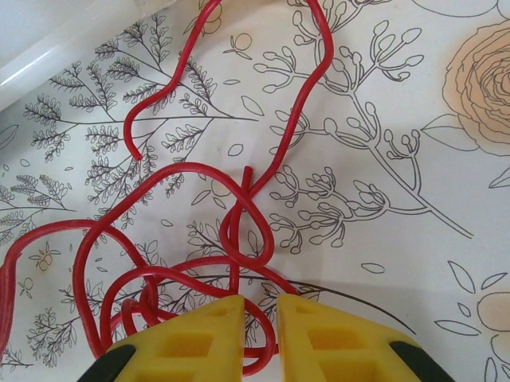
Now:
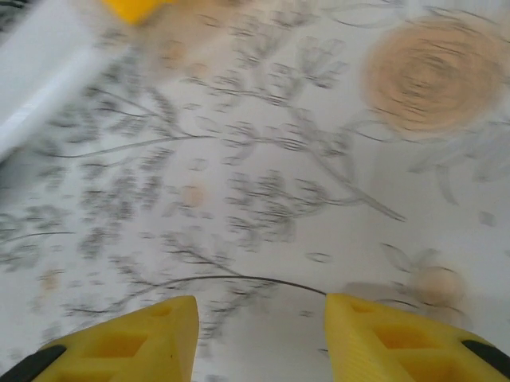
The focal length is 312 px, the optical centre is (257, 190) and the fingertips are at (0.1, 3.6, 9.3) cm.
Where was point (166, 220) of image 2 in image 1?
[190, 209]
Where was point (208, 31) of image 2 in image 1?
out of view
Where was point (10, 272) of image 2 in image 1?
out of view
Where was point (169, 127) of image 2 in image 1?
[202, 103]
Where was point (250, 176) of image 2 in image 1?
[298, 170]
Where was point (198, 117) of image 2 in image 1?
[239, 95]
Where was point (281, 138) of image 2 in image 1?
[339, 132]
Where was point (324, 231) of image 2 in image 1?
[380, 240]
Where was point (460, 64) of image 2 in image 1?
out of view
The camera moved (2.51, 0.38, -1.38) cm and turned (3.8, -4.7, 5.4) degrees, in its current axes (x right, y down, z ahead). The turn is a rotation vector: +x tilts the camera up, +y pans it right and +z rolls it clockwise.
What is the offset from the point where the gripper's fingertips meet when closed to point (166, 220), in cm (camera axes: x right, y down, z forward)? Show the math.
Same point in image 1: (190, 209)
Lens distortion: small
With the camera's turn undone = (190, 209) rotated by (-3.8, 4.7, -5.4) degrees = (219, 234)
Parallax in x = 219 − 166 = 53 px
Pixels from centre = 219 − 257 = -38 px
Depth = (focal length × move right − pixels from centre × move ahead) / parallax = (312 × 2.51 − (-38) × (-1.38)) / 53 = (783.12 − 52.44) / 53 = 730.68 / 53 = 13.8 cm
Right of the camera = (x − centre x) × depth / focal length = (166 − 257) × 13.8 / 312 = -4.0 cm
Down from the camera = (y − centre y) × depth / focal length = (220 − 190) × 13.8 / 312 = 1.3 cm
From the fingertips = (right, down, depth) − fingertips = (-4.0, 1.3, 13.8) − (0.1, 3.6, 9.3) = (-4.1, -2.3, 4.5) cm
If I closed now, would that point be between the fingertips? no
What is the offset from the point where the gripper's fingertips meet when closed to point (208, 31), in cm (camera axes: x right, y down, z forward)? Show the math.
Same point in image 1: out of view, so can't triangulate
Estimated depth ≈ 13.6 cm
Right of the camera = (x − centre x) × depth / focal length = (208 − 257) × 13.6 / 312 = -2.1 cm
Down from the camera = (y − centre y) × depth / focal length = (31 − 190) × 13.6 / 312 = -6.9 cm
From the fingertips = (right, down, depth) − fingertips = (-2.1, -6.9, 13.6) − (0.1, 3.6, 9.3) = (-2.2, -10.5, 4.3) cm
If I closed now, would that point be between the fingertips? no
